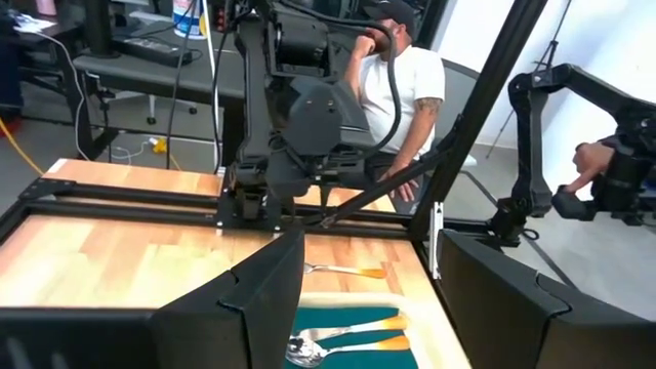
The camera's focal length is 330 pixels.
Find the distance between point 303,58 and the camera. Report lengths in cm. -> 40.0 centimetres
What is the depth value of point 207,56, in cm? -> 96.4 centimetres
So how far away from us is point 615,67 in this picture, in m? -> 2.473 metres
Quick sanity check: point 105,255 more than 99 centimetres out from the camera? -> no
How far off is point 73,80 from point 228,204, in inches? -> 61.0 inches
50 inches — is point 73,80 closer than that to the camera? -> no
